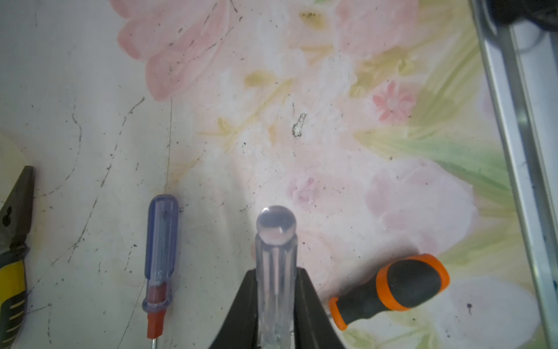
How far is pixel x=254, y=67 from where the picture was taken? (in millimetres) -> 152 mm
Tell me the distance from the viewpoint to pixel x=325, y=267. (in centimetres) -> 15.3 cm
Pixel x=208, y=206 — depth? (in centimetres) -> 16.0 cm
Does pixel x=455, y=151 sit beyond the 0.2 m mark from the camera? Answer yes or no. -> no
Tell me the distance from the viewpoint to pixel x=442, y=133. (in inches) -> 5.5 in
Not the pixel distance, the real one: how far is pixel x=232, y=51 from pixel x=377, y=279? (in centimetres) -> 18.7 cm
